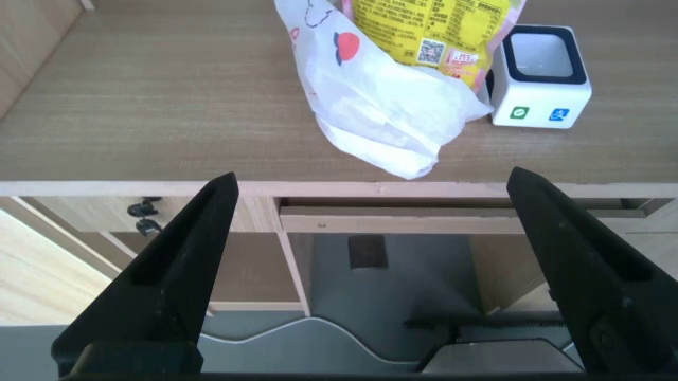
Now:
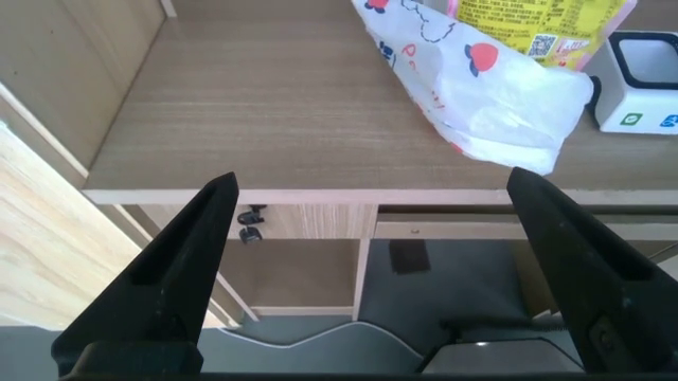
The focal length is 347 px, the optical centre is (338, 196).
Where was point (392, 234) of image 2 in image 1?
[300, 227]
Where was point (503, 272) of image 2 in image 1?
[460, 268]
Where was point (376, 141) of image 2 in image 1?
[266, 133]
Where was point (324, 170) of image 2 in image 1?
[207, 162]
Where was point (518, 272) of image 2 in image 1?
[474, 268]
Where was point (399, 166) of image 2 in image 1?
[284, 158]
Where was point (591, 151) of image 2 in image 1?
[483, 144]
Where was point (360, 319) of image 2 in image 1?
[314, 314]
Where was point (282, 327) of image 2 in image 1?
[235, 322]
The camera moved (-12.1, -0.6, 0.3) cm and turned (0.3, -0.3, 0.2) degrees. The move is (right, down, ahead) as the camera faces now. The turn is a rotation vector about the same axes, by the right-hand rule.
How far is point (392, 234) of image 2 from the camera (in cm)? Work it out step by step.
Match in image 1: (300, 227)
Lens distortion: small
With the camera's turn undone = (300, 227) rotated by (-0.3, 0.3, -0.2) degrees = (302, 229)
Disparity in x = 302 - 392 = -90 px
Pixels from centre = 302 - 338 = -36 px
Depth = (focal length · move right - pixels from centre · move ahead) / disparity = (347 · (-12.1) - (-36) · 0.3) / (-90) = (-4198.7 - (-10.8)) / (-90) = -4187.9 / (-90) = 46.5 cm
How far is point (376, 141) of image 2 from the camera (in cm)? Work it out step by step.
Match in image 1: (266, 133)
Lens distortion: small
With the camera's turn undone = (266, 133) rotated by (-0.3, 0.3, -0.2) degrees = (268, 135)
Disparity in x = 268 - 376 = -108 px
Pixels from centre = 268 - 338 = -70 px
Depth = (focal length · move right - pixels from centre · move ahead) / disparity = (347 · (-12.1) - (-70) · 0.3) / (-108) = (-4198.7 - (-21)) / (-108) = -4177.7 / (-108) = 38.7 cm
